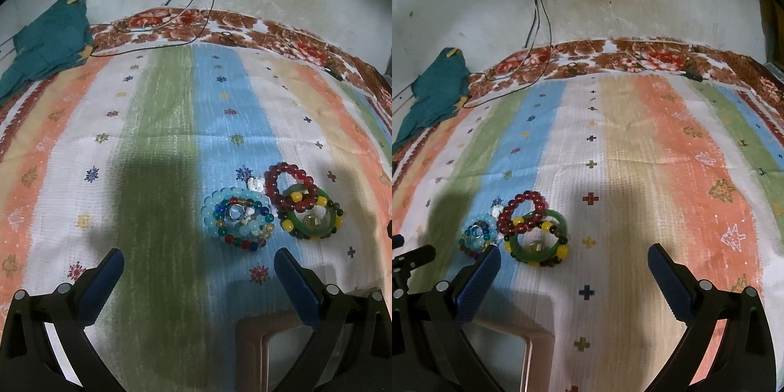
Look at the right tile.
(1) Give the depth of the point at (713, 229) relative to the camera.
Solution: 19.1 cm
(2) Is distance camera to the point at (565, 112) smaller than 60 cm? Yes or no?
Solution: Yes
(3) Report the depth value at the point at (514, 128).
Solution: 37.4 cm
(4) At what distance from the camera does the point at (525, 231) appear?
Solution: 20.3 cm
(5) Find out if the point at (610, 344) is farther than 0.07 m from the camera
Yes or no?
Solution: Yes
